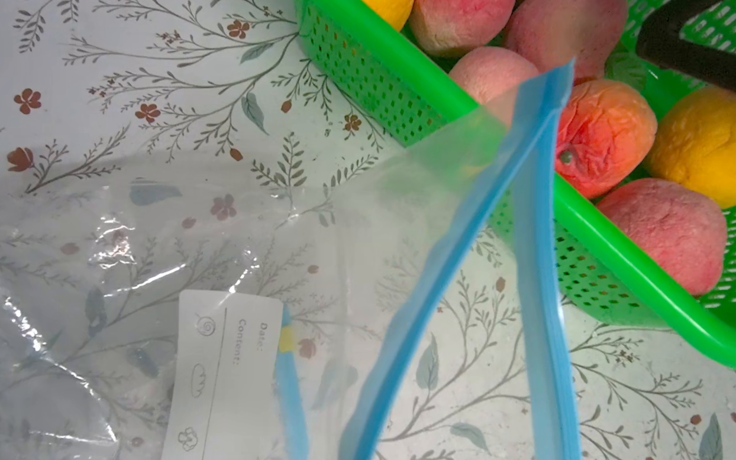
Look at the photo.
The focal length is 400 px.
The zip-top bag at 13,355 has a depth from the camera of 7.8 inches.
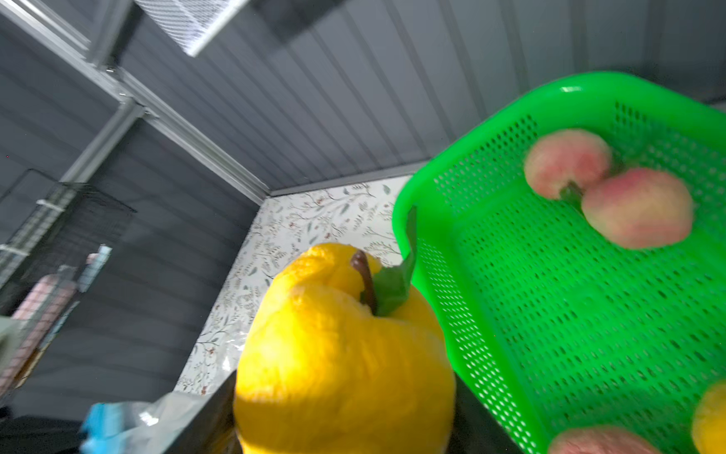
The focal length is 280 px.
The yellow peach at 340,369 has a depth from the camera of 2.4 inches.
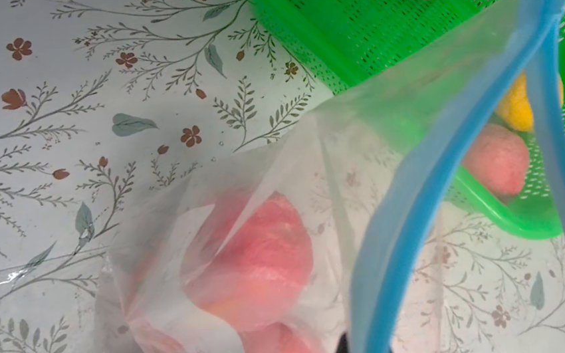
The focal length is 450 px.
Pixel 9,342 has a depth from the camera of 13.5 inches.
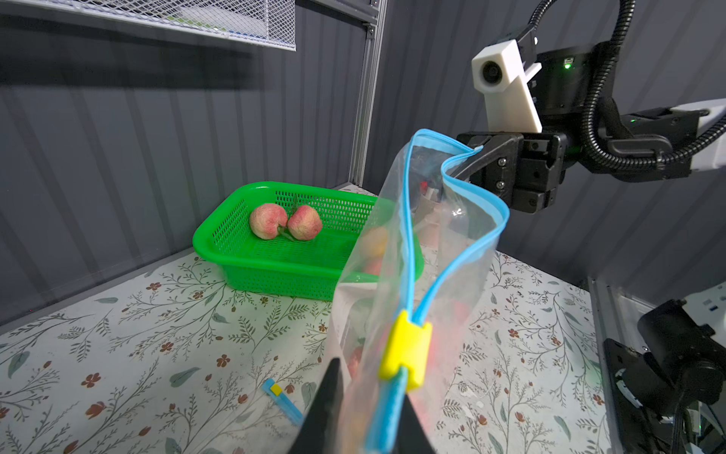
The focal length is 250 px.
Pixel 548,329 has a depth from the camera of 18.9 inches.
